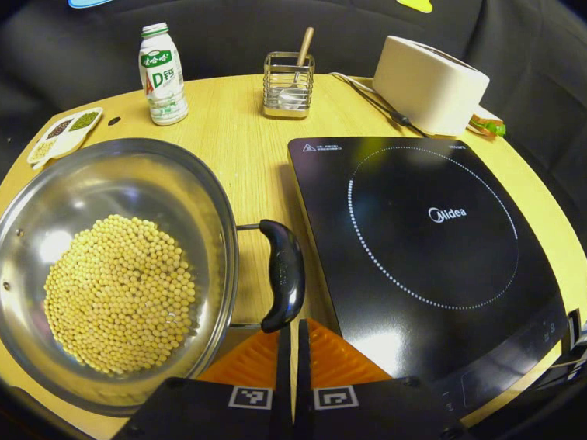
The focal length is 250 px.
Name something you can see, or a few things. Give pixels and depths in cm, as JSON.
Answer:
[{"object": "table", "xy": [239, 126], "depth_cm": 34.8}, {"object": "pot", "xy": [108, 267], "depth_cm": 19.2}, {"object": "cooktop", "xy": [425, 237], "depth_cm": 18.2}]

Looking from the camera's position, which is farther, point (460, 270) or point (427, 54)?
point (427, 54)

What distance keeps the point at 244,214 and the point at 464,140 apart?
425mm

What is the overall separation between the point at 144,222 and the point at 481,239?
32.7 cm

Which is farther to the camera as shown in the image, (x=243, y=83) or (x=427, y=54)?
(x=243, y=83)

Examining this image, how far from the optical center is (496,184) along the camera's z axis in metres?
0.221

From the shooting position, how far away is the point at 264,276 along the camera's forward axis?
214 mm

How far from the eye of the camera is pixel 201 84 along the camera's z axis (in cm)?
44.2

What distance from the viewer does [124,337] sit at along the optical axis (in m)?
0.158

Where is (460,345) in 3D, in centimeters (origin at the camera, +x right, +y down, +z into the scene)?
(12.1, 10.6, 12.8)

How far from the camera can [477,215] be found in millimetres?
194

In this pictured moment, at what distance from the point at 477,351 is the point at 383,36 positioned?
0.704 m

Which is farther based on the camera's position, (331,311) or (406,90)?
(406,90)

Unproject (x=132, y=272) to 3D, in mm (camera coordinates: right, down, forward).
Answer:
(-152, 59, 195)

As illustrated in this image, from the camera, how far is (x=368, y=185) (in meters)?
0.212

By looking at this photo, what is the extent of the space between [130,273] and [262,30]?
0.621 m

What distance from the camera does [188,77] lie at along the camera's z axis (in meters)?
0.499

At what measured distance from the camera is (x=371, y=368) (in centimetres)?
8.2
